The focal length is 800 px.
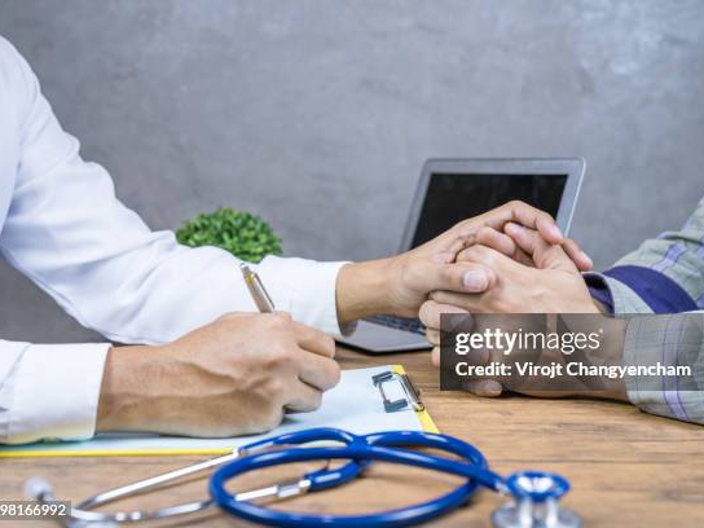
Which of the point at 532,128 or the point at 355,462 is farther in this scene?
the point at 532,128

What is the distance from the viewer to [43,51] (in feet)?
6.89

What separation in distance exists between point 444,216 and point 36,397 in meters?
1.00

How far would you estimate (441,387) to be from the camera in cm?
92

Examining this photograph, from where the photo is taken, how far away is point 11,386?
72 centimetres

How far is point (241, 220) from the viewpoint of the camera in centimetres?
152

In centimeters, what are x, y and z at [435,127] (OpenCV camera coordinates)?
(22, -36, 212)

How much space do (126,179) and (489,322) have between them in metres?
1.40

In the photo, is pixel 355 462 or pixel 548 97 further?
pixel 548 97

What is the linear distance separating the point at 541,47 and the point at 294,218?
0.79m

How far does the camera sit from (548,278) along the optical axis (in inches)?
39.8

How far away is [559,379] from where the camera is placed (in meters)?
0.89

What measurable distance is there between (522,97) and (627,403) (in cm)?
140

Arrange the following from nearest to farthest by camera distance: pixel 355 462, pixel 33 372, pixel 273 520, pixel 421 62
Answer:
pixel 273 520 < pixel 355 462 < pixel 33 372 < pixel 421 62

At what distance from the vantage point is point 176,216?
2159 millimetres

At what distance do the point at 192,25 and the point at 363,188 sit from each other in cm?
61

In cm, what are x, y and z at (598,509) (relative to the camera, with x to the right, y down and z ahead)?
(17, 17, 54)

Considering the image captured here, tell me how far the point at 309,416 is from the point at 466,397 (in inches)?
7.4

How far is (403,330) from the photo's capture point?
1.35 meters

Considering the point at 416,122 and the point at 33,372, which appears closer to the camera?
the point at 33,372

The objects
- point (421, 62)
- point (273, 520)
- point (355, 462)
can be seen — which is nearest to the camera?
point (273, 520)

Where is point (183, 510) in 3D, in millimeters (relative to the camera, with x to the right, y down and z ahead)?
(-108, 157, 513)

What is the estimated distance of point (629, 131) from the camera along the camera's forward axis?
2.12 meters
